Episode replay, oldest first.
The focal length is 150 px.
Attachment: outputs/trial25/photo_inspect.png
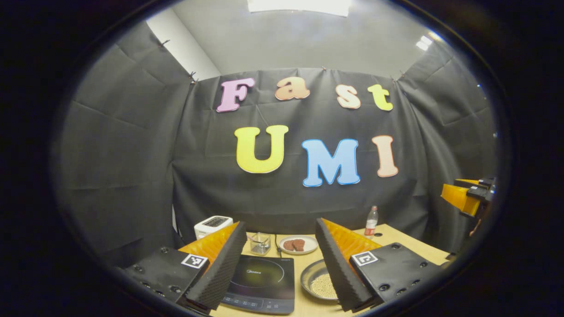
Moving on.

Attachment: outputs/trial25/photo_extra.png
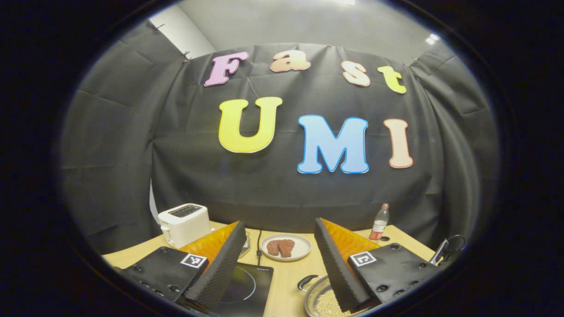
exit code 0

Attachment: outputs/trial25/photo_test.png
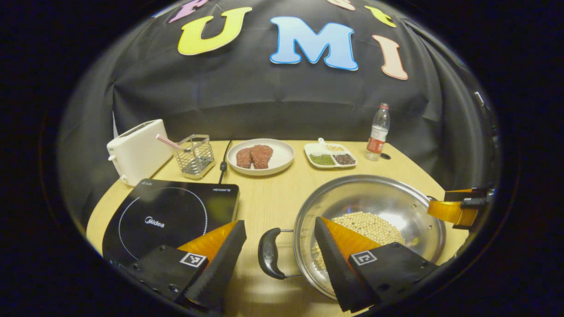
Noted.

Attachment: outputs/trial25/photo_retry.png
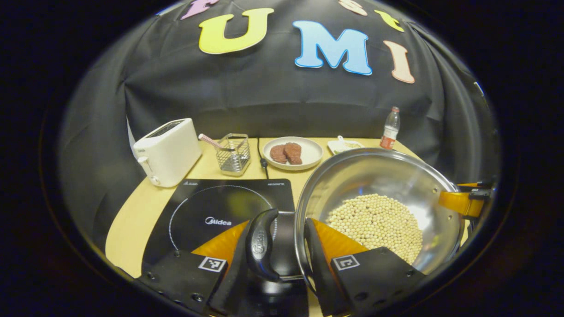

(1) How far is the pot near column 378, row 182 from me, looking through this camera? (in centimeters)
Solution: 24.2
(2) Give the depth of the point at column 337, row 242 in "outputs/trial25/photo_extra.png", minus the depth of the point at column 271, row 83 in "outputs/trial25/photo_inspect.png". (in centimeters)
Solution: -97.1
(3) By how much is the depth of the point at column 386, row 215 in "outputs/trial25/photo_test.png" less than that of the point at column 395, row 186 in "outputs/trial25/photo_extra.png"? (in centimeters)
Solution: 42.9
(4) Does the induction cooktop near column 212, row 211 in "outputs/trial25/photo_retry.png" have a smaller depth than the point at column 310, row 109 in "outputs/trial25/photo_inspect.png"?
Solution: yep
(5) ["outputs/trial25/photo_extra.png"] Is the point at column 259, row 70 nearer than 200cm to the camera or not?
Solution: yep
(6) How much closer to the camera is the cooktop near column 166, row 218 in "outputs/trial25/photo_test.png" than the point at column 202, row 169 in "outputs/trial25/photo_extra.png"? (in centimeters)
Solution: 55.9
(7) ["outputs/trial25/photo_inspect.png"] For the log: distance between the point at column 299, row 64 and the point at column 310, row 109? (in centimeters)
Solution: 207.0
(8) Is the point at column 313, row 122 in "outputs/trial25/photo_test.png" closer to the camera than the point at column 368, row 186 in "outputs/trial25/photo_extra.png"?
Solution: yep
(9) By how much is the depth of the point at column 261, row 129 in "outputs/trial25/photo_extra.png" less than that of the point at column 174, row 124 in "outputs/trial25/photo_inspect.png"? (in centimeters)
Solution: 18.8
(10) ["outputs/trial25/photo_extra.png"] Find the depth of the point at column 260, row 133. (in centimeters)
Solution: 73.6
